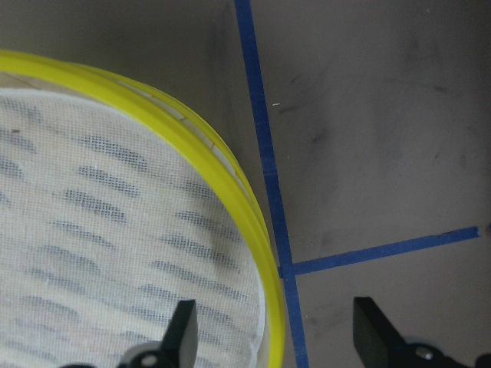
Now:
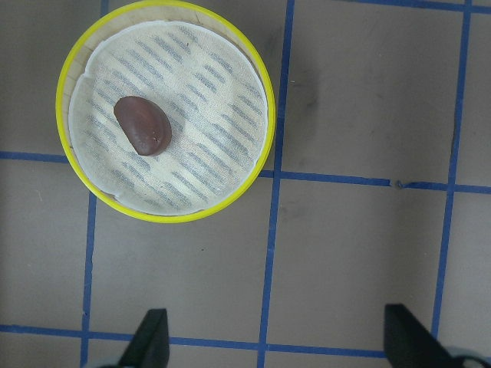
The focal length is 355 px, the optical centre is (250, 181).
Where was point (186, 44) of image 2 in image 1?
[17, 132]
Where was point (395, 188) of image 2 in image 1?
[487, 236]
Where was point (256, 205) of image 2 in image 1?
hidden
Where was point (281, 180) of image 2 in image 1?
[298, 277]
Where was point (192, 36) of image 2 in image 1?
[26, 109]
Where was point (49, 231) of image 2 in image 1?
out of view
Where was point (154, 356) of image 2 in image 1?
on the gripper
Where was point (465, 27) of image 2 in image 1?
out of view
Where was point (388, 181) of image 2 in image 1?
[474, 229]
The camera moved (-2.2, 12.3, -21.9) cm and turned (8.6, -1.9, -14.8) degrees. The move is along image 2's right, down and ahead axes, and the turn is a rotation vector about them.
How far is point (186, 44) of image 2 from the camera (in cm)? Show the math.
Same point in image 1: (17, 132)
Lens distortion: small
With the camera's turn undone = (17, 132) rotated by (-8.6, 1.9, 14.8) degrees = (51, 132)
Disparity in x = 51 - 186 = -135 px
Pixels from centre = 51 - 250 = -199 px
Depth = (focal length * move right - pixels from centre * move ahead) / disparity = (355 * (-2.2) - (-199) * (-21.9)) / (-135) = (-781 - 4358.1) / (-135) = -5139.1 / (-135) = 38.1 cm
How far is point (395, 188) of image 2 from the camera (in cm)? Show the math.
Same point in image 1: (487, 236)
Lens distortion: small
With the camera's turn undone = (487, 236) rotated by (-8.6, 1.9, 14.8) degrees = (486, 360)
Disparity in y = 360 - 188 = 172 px
Pixels from centre = 360 - 181 = 179 px
Depth = (focal length * move down - pixels from centre * move ahead) / disparity = (355 * 12.3 - 179 * (-21.9)) / 172 = (4366.5 - (-3920.1)) / 172 = 8286.6 / 172 = 48.2 cm
